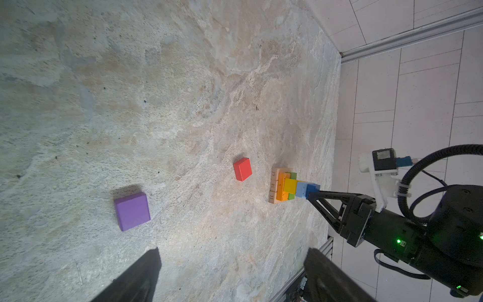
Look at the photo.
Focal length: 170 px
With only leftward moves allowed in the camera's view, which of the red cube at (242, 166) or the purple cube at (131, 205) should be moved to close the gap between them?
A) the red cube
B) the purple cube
A)
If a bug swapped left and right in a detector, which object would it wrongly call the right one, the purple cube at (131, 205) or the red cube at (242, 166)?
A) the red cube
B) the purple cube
B)
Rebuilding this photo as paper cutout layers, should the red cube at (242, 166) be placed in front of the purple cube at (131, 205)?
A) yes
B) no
B)
